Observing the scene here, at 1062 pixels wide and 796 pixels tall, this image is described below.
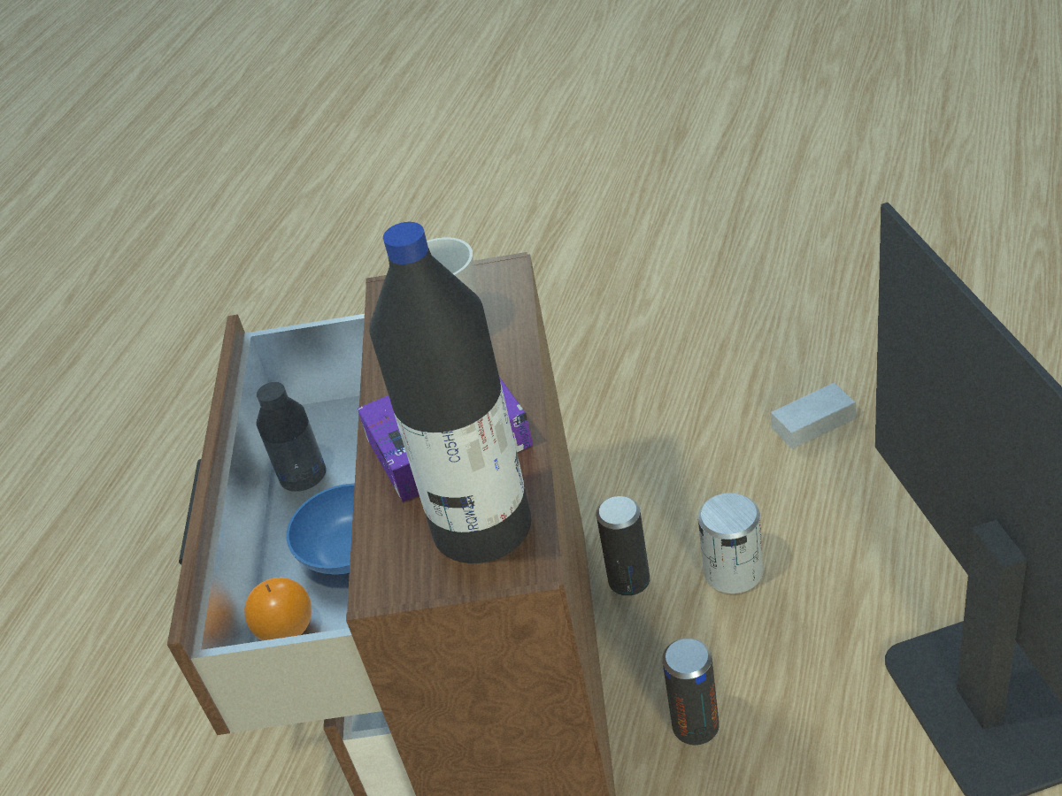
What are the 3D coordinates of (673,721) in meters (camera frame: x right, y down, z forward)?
(0.159, 0.359, 1.463)

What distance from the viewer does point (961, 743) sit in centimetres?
141.7

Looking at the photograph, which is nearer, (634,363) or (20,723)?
(20,723)

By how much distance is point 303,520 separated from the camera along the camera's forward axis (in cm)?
136.3

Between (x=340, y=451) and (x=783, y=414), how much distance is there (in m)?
0.649

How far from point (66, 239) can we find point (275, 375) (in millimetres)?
1180

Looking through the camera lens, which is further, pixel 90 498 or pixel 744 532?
pixel 90 498

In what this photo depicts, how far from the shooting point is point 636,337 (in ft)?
6.619

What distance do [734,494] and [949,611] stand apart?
0.284 m

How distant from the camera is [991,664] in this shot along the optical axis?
134.9 centimetres

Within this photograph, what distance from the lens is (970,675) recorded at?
1.412 m

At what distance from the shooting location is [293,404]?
4.534ft

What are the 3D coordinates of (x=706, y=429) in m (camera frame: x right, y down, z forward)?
(0.246, 0.044, 1.846)

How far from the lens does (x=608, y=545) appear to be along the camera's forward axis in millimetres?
1588

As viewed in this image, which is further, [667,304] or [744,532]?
[667,304]

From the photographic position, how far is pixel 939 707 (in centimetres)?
145.2

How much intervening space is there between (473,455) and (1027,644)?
636mm
